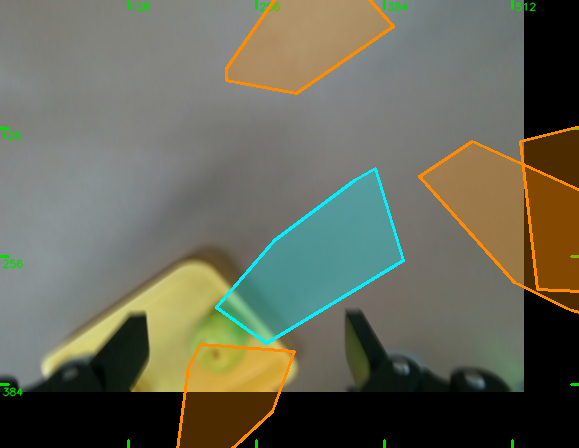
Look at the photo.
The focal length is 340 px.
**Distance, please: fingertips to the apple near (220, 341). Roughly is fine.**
34 cm.

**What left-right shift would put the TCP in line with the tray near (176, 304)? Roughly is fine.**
Left by 13 cm.

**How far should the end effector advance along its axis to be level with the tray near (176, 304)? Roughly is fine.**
34 cm.

